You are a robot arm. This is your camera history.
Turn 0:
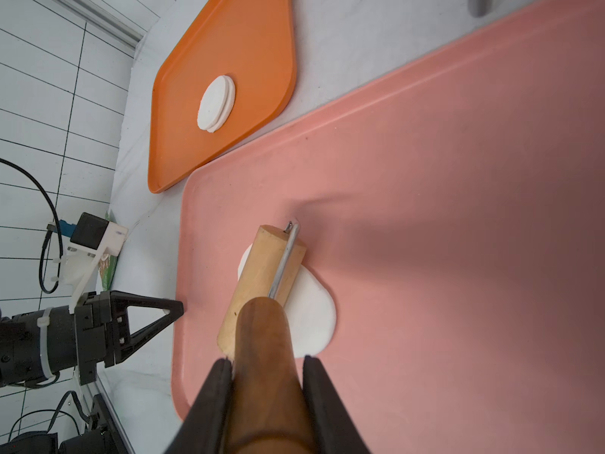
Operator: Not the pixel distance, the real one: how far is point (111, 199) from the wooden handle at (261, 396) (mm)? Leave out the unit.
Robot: 651
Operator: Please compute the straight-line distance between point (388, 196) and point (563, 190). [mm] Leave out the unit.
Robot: 76
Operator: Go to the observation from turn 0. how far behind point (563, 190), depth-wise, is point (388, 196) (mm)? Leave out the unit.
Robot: 44
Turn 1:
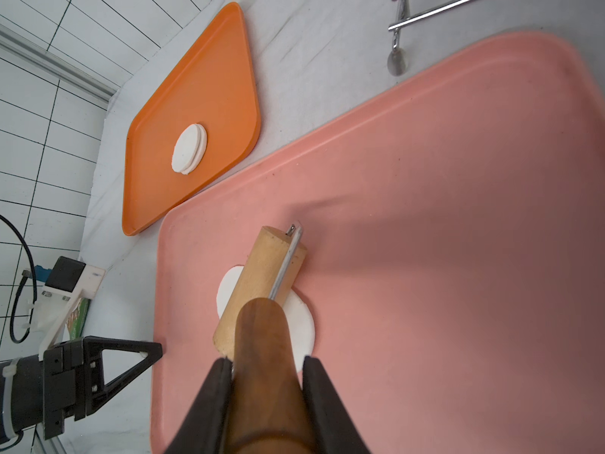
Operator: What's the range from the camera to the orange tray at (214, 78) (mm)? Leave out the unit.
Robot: 311
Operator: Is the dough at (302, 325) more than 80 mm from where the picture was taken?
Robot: Yes.
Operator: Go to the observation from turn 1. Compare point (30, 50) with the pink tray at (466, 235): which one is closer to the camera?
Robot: pink tray at (466, 235)
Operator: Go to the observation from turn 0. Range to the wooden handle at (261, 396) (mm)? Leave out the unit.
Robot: 64
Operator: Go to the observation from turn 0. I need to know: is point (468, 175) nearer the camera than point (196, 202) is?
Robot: Yes.
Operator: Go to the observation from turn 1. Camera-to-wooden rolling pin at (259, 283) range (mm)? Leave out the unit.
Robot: 170
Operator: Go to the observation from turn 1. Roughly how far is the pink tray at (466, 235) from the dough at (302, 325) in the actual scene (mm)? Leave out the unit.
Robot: 116
